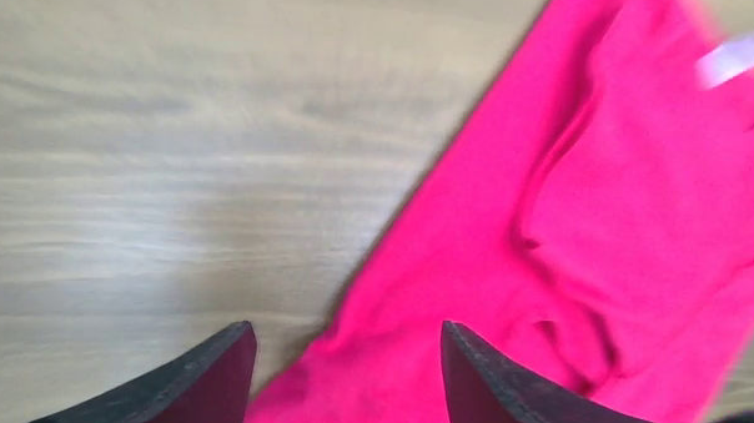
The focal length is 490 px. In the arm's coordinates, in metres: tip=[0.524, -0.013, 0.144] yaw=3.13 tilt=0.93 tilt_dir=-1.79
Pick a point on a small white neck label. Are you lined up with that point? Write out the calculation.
Small white neck label: at (739, 55)
Going straight down, the gripper lands at: (297, 311)
Gap right in the picture ≈ 0.300 m
Gap up in the picture ≈ 0.169 m
Picture right, in the arm's axes = (cos(yaw), sin(yaw)) = (cos(3.13), sin(3.13)) = (-1.000, 0.012)
Picture up, in the arm's axes = (-sin(yaw), cos(yaw)) = (-0.012, -1.000)
Move = gap right × picture right + gap up × picture up = 0.300 × (-1.000, 0.012) + 0.169 × (-0.012, -1.000) = (-0.302, -0.165) m
Goal = tip + move = (0.524, -0.013) + (-0.302, -0.165) = (0.222, -0.178) m
Length of the move = √((-0.302)² + (-0.165)²) = 0.344 m
Lined up (within 0.02 m)? 0.344 ≥ 0.02, so no
